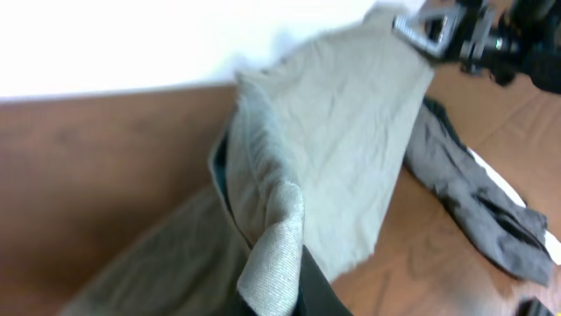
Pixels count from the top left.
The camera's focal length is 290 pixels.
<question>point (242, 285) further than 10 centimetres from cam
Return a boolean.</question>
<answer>False</answer>
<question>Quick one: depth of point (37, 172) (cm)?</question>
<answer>Roughly 37.9 centimetres.</answer>
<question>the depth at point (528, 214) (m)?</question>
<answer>Around 0.735 metres.</answer>
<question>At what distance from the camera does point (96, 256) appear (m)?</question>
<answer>Somewhere near 0.342 metres.</answer>
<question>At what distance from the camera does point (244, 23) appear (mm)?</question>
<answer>About 582 millimetres.</answer>
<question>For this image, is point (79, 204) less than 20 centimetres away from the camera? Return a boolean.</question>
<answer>False</answer>
